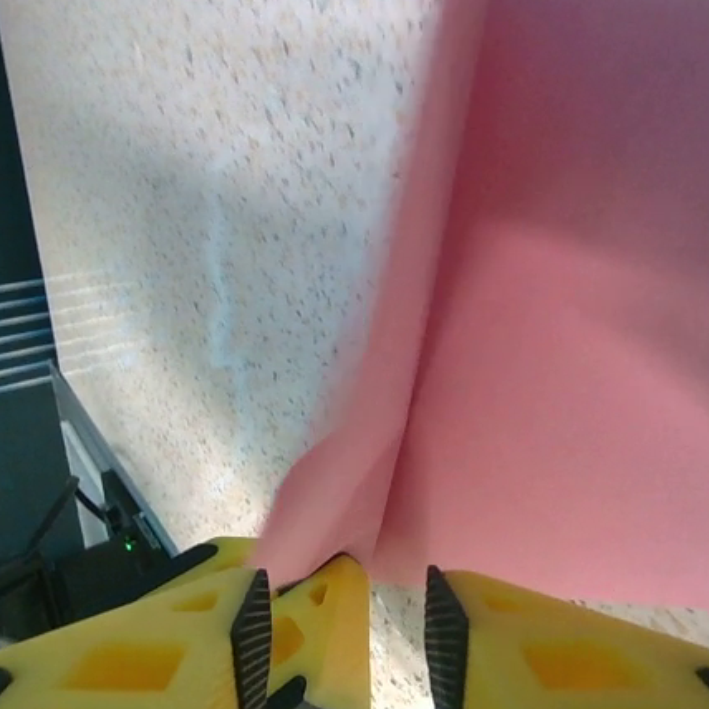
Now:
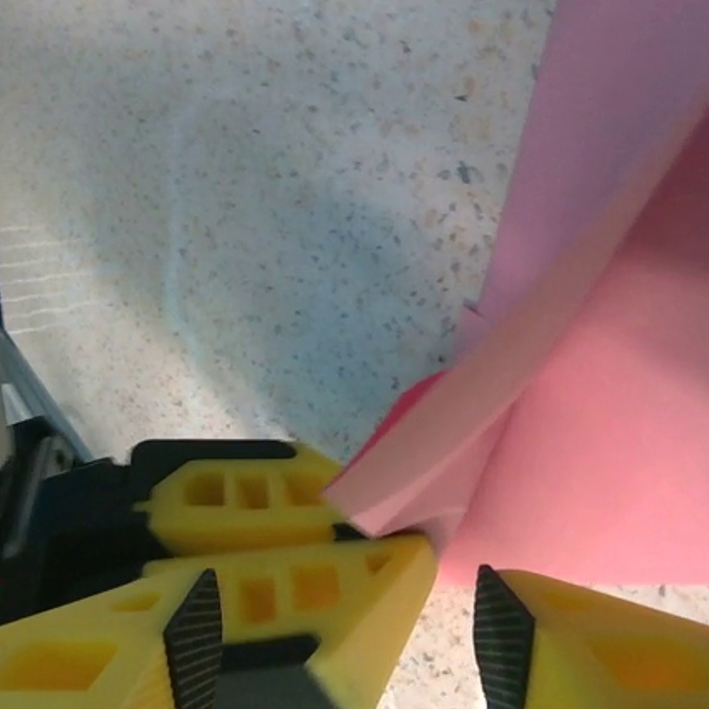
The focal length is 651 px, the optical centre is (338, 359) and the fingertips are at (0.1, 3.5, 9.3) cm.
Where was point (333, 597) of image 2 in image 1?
[300, 639]
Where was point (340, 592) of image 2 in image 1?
[302, 632]
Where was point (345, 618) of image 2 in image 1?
[315, 651]
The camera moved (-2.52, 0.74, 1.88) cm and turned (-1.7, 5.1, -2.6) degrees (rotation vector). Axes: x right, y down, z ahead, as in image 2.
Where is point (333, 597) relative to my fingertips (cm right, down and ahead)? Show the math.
In image 1: (300, 639)
Lens distortion: small
With the camera's turn undone = (300, 639) rotated by (1.7, -5.1, 2.6) degrees = (230, 616)
Disparity in x = 230 - 333 = -103 px
Pixels from centre = 230 - 338 = -108 px
Depth = (focal length * move right - pixels from centre * move ahead) / disparity = (651 * (-2.52) - (-108) * 1.88) / (-103) = (-1640.52 - (-203.04)) / (-103) = -1437.48 / (-103) = 14.0 cm
Right of the camera = (x - centre x) * depth / focal length = (333 - 338) * 14.0 / 651 = -0.1 cm
Down from the camera = (y - centre y) * depth / focal length = (597 - 359) * 14.0 / 651 = 5.1 cm
From the fingertips = (right, down, depth) - fingertips = (-0.1, 5.1, 14.0) - (0.1, 3.5, 9.3) = (-0.2, 1.6, 4.7) cm
Between the fingers? no
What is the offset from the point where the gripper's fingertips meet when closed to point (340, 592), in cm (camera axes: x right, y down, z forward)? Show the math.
In image 1: (302, 632)
Lens distortion: small
With the camera's turn undone = (302, 632) rotated by (1.7, -5.1, 2.6) degrees = (232, 609)
Disparity in x = 232 - 340 = -108 px
Pixels from centre = 232 - 338 = -106 px
Depth = (focal length * move right - pixels from centre * move ahead) / disparity = (651 * (-2.52) - (-106) * 1.88) / (-108) = (-1640.52 - (-199.28)) / (-108) = -1441.24 / (-108) = 13.3 cm
Right of the camera = (x - centre x) * depth / focal length = (340 - 338) * 13.3 / 651 = 0.0 cm
Down from the camera = (y - centre y) * depth / focal length = (592 - 359) * 13.3 / 651 = 4.8 cm
From the fingertips = (right, down, depth) - fingertips = (0.0, 4.8, 13.3) - (0.1, 3.5, 9.3) = (-0.1, 1.3, 4.0) cm
Between the fingers? no
